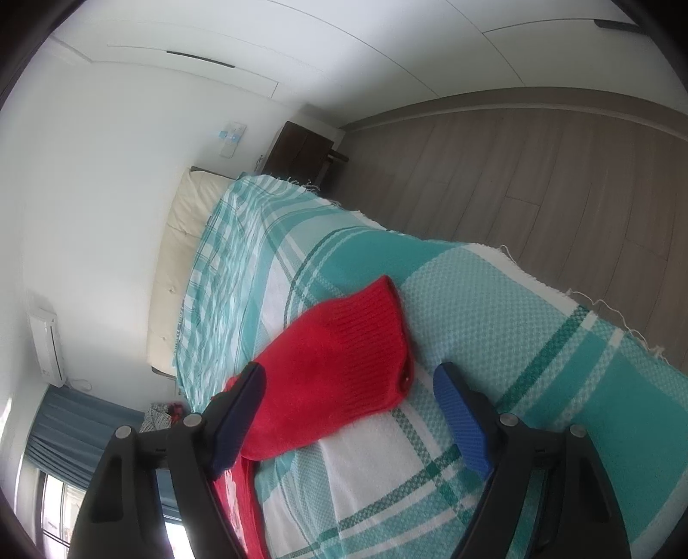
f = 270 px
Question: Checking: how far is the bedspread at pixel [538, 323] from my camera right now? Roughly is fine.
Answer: 88 millimetres.

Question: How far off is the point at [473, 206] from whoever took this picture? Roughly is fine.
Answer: 675 millimetres.

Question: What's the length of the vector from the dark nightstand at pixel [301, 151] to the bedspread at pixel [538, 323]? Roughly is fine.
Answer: 1604 millimetres.

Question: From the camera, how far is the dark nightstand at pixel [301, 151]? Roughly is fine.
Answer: 1388 millimetres.

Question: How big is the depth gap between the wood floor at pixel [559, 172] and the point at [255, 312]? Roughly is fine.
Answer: 76 millimetres.

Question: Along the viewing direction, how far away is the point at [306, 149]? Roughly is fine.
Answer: 1397 millimetres.

